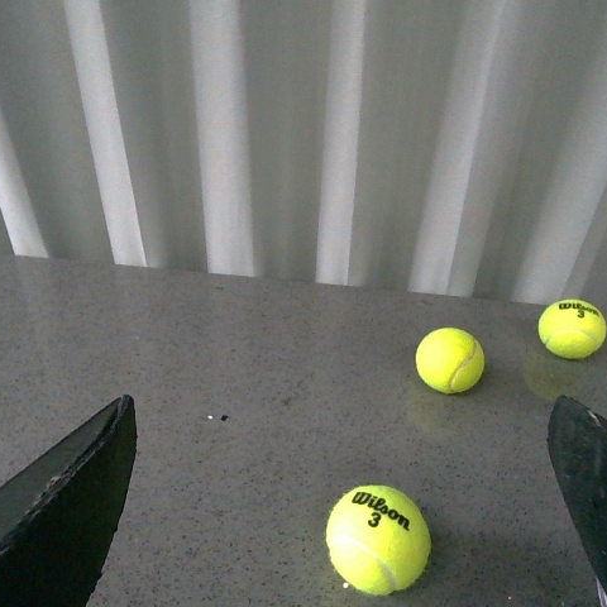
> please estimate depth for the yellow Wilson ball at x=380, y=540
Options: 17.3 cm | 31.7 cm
31.7 cm
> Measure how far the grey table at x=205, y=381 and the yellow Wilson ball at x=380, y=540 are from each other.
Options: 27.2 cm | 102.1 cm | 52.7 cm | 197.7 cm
27.2 cm
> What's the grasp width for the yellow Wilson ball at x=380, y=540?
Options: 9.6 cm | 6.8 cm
6.8 cm
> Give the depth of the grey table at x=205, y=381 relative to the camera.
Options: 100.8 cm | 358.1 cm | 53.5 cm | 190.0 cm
53.5 cm
